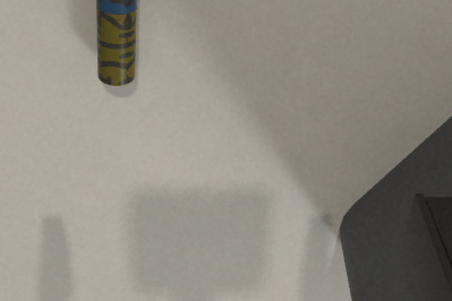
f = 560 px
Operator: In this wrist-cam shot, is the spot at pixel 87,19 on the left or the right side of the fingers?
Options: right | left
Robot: left
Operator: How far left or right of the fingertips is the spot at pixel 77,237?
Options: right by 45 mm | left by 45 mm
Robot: left by 45 mm
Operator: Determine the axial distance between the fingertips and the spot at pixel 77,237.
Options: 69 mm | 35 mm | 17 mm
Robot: 69 mm
